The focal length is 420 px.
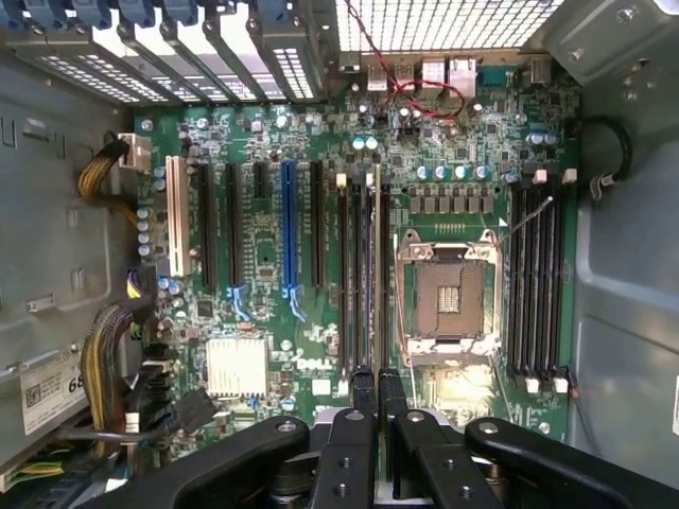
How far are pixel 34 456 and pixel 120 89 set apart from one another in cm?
23.9

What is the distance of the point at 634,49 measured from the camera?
0.194m

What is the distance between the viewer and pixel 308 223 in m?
0.306

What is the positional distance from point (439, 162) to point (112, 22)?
0.211 metres

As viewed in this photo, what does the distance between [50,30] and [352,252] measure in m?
0.209

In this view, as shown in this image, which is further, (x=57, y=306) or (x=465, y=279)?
(x=465, y=279)

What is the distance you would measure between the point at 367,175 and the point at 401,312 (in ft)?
0.325

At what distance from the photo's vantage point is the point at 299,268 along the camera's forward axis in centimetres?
30.9

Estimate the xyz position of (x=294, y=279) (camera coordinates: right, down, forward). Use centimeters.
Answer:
(-3.2, 1.5, 30.2)

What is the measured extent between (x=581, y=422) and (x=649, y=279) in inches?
4.88

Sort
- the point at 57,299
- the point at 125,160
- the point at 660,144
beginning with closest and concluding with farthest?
1. the point at 660,144
2. the point at 57,299
3. the point at 125,160

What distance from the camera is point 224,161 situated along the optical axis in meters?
0.305

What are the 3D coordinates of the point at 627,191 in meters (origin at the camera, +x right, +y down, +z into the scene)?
(0.171, -0.040, 0.245)

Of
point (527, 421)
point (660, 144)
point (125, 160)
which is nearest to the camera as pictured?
point (660, 144)

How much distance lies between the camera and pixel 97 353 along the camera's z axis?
23.5cm

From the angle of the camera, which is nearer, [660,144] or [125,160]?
[660,144]

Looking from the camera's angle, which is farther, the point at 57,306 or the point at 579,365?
the point at 579,365

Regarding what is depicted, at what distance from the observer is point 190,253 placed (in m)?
0.299

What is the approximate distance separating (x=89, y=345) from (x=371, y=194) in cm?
19.8

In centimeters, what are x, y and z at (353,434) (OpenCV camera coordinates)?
(0.3, 4.1, 9.8)

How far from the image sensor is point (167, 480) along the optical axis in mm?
79

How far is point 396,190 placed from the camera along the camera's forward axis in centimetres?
30.1

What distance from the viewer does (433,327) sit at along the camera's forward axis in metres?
0.307
